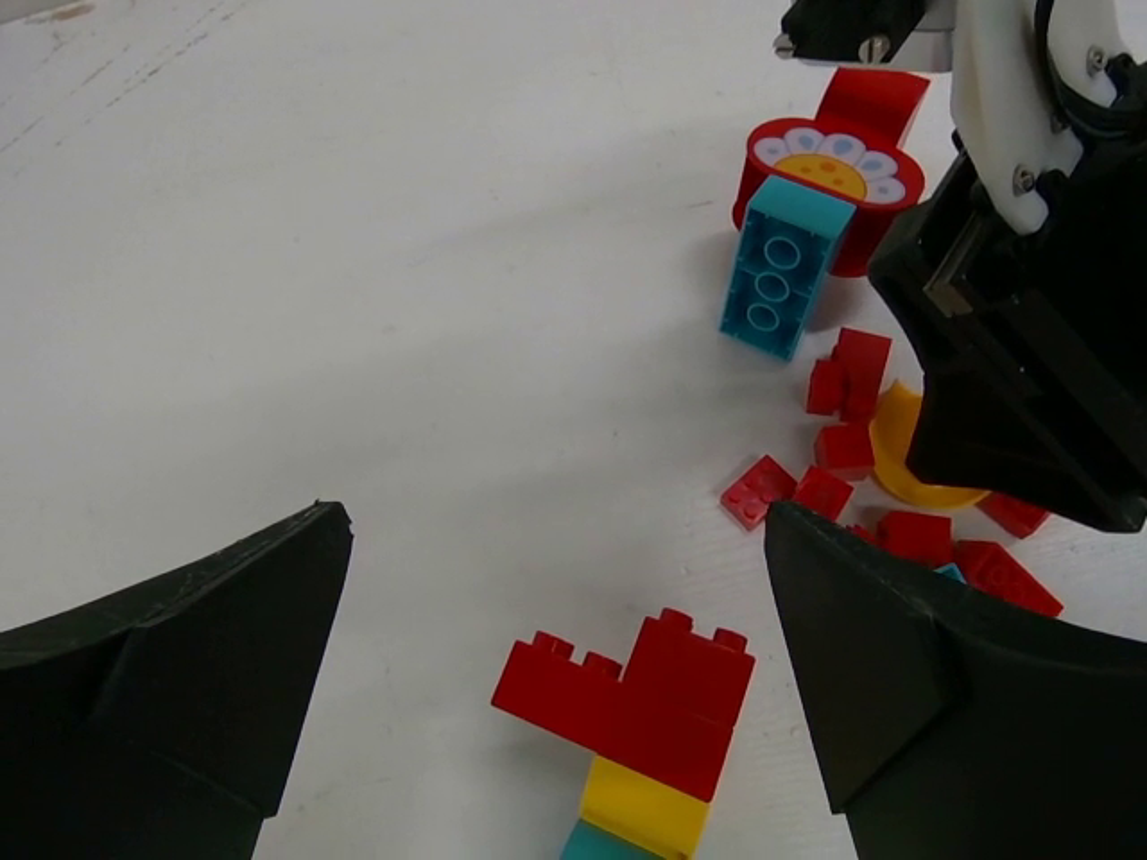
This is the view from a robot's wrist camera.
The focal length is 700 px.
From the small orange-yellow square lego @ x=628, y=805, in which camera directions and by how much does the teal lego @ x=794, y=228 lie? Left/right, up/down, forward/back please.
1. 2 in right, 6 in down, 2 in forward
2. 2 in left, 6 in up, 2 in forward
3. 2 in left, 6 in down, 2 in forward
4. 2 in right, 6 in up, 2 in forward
4. 2 in right, 6 in up, 2 in forward
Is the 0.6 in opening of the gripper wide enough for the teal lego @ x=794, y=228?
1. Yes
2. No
2. No
